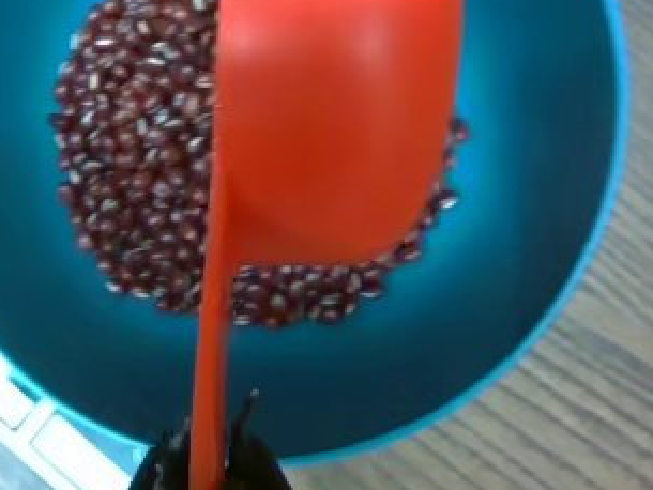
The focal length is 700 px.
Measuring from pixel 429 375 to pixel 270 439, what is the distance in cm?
4.1

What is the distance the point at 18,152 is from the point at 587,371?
20.9 centimetres

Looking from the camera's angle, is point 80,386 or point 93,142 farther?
point 93,142

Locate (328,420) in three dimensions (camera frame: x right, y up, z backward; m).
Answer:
(0.000, -0.043, -0.173)

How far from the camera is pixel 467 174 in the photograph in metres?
0.213

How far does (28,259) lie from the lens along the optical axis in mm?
187

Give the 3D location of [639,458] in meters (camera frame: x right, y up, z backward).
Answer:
(0.109, -0.076, -0.268)

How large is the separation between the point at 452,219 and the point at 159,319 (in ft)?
0.306

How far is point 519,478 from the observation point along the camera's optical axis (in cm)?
26.7

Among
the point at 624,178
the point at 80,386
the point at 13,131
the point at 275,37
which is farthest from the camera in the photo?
the point at 624,178

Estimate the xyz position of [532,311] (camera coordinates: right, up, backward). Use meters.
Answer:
(0.045, -0.015, -0.165)

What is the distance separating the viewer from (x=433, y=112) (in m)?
0.098

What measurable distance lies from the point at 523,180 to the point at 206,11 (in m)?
0.100

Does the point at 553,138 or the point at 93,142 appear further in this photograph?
the point at 93,142

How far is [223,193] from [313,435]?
0.092 metres

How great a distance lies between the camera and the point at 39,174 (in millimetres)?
199

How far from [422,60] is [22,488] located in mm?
244

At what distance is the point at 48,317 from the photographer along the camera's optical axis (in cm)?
17.9

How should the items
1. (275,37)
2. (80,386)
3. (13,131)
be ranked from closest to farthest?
(275,37) < (80,386) < (13,131)

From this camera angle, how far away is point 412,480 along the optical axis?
0.871 ft

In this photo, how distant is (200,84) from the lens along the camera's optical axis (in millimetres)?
196

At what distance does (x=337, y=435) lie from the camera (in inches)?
6.52

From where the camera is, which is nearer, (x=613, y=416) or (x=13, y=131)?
(x=13, y=131)
